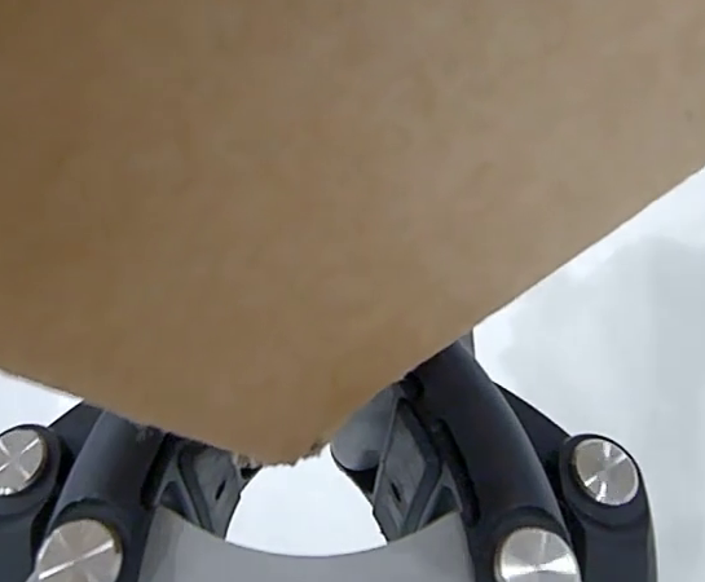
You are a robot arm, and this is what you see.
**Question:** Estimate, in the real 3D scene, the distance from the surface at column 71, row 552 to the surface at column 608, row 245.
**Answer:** 19.6 centimeters

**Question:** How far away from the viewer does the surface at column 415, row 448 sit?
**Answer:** 8.6 centimeters

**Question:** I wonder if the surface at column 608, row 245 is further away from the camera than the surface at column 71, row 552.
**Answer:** Yep

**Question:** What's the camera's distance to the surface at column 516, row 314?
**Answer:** 23.2 centimeters

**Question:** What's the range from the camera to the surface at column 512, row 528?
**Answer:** 6.9 centimeters

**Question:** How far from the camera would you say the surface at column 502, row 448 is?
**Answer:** 7.8 centimeters

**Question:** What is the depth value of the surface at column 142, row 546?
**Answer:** 6.8 centimeters

